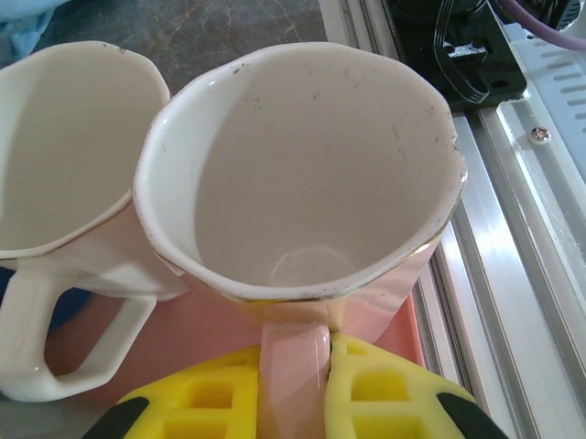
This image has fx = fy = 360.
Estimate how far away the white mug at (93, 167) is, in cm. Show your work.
True size ≈ 12.4 cm
Endpoints: (93, 41), (93, 387)
Size in the image = 387 − 41 = 346 px
Depth = focal length × true size / size in the image = 360 × 12.4 / 346 = 12.9 cm
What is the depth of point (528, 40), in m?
0.256
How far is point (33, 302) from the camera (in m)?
0.102
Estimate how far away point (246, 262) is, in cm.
13.5
